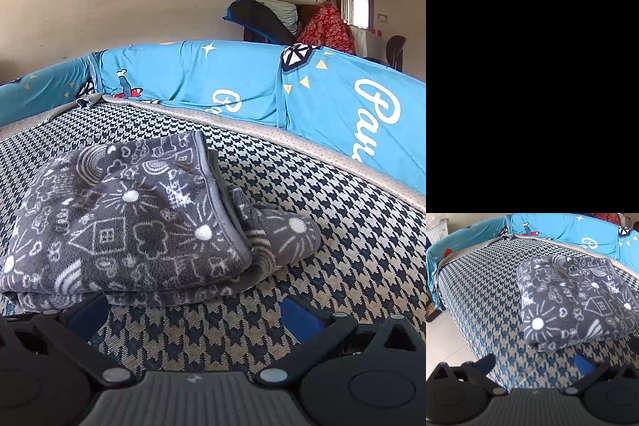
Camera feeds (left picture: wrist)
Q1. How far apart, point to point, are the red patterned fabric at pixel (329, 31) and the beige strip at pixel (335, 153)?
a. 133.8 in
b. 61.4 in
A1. b

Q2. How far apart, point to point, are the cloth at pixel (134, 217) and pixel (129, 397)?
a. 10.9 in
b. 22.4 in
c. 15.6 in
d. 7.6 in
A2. d

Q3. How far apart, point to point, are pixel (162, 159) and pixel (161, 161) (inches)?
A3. 0.3 in

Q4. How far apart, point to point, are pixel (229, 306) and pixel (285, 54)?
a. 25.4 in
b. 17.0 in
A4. b

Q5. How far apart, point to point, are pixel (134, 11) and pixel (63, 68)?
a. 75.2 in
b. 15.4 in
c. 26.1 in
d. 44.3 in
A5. d

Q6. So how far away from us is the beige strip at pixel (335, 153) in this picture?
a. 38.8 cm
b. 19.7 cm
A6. a

